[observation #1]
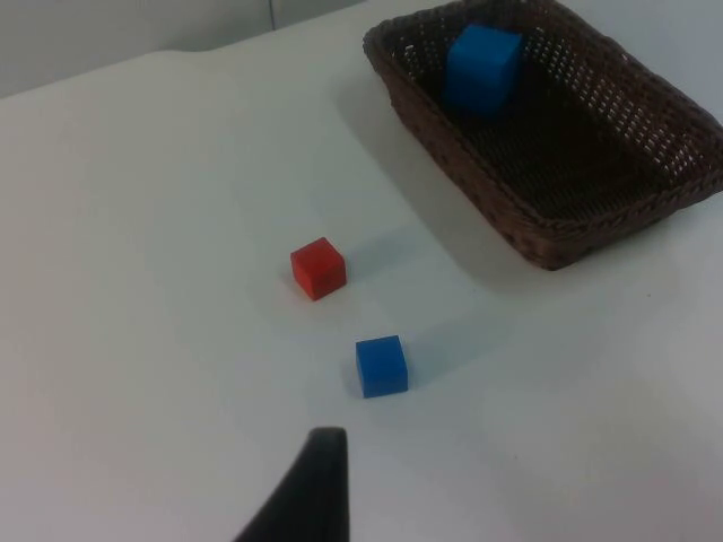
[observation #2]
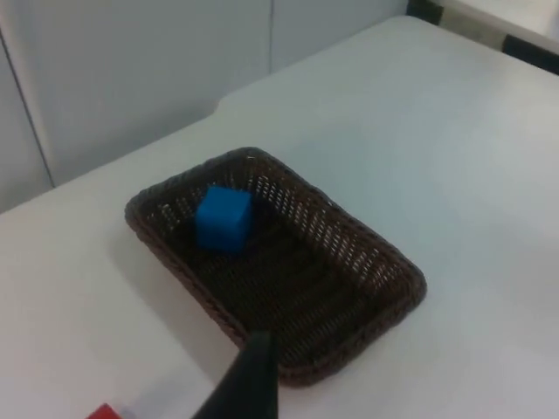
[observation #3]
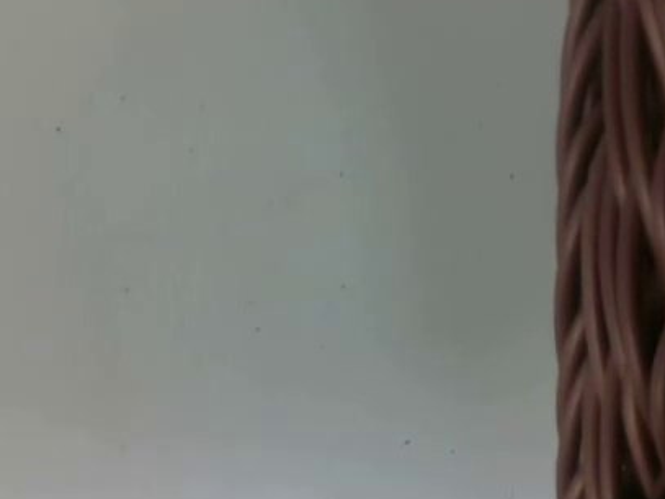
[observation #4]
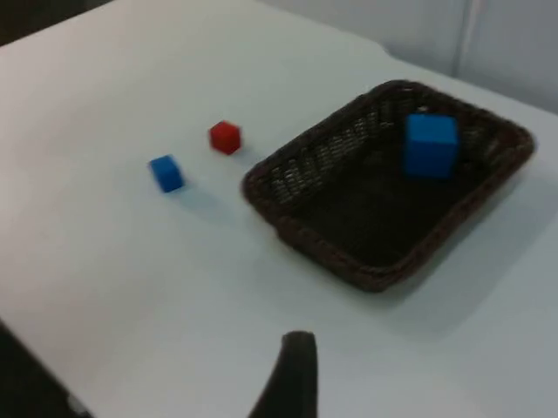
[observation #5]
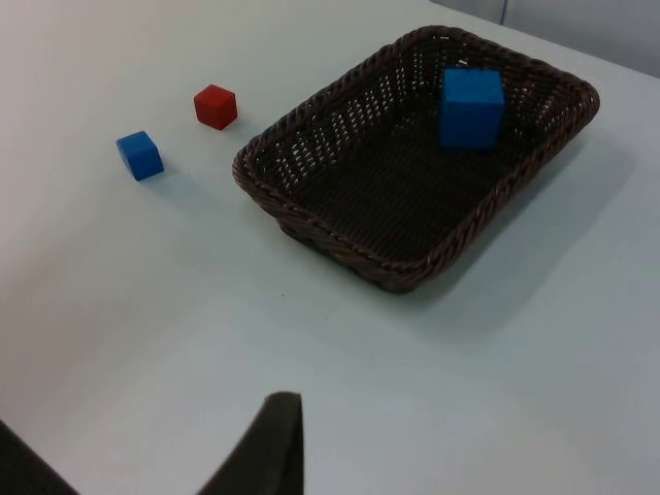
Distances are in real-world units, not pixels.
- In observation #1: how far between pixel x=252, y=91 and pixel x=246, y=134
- around 6.4 cm
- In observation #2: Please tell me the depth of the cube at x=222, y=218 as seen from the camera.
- around 56.5 cm
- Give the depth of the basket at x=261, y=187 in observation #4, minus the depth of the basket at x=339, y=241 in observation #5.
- 9.2 cm
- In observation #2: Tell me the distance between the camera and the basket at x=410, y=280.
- around 52.3 cm
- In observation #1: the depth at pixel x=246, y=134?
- around 63.0 cm
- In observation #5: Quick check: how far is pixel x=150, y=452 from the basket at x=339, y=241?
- around 18.9 cm
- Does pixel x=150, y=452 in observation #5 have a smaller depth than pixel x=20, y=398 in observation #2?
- yes
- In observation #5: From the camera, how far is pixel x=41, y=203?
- around 56.2 cm
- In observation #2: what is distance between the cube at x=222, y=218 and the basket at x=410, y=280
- around 20.3 cm
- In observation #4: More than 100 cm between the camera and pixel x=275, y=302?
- no
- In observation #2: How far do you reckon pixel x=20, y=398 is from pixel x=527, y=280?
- around 53.3 cm
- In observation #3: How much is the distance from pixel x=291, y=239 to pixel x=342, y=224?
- around 1.5 cm
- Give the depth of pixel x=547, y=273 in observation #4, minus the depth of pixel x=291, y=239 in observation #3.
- 26.4 cm
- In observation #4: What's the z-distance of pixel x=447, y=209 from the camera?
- around 57.9 cm
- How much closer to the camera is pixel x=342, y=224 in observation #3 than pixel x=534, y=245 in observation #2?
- 37.4 cm
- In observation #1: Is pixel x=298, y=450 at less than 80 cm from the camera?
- yes
